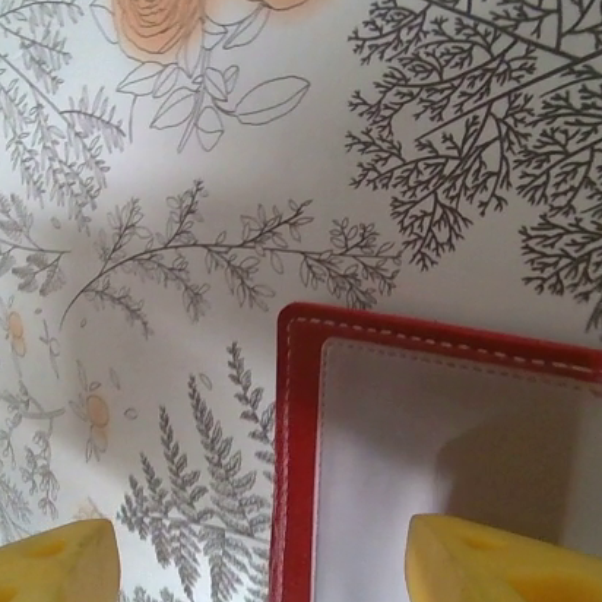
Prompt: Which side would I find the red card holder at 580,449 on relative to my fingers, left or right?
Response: Right.

